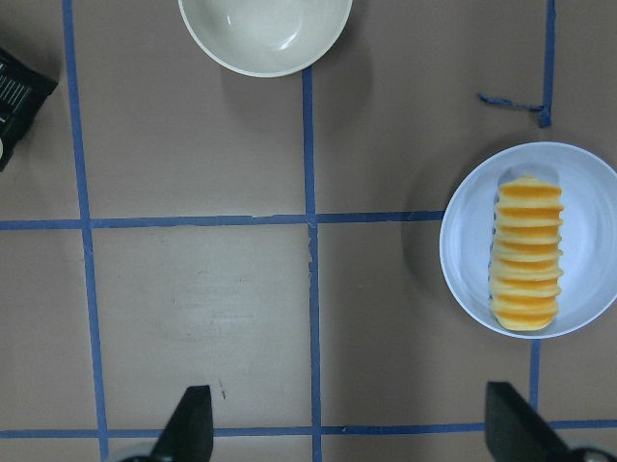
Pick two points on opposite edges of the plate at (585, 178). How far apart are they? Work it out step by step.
Actual size ≈ 20.0 cm
Opposite edges: (528, 143), (528, 338)
Size in pixels = 338 − 143 = 195 px
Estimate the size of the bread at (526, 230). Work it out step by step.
Actual size ≈ 15.3 cm
Opposite edges: (526, 175), (526, 330)
Size in pixels = 330 − 175 = 155 px
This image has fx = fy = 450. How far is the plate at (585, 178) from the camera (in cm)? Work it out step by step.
Distance = focal length × actual size ÷ size in pixels = 450 × 20.0 ÷ 195 = 46.2 cm
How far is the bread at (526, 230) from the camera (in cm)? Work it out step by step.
Distance = focal length × actual size ÷ size in pixels = 450 × 15.3 ÷ 155 = 44.4 cm
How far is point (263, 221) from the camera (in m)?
0.473
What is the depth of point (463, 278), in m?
0.469
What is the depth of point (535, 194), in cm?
42.3
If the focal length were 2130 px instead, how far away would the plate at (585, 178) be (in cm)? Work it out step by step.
Distance = focal length × actual size ÷ size in pixels = 2130 × 20.0 ÷ 195 = 218.5 cm
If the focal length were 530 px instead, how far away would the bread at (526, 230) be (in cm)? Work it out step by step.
Distance = focal length × actual size ÷ size in pixels = 530 × 15.3 ÷ 155 = 52.3 cm
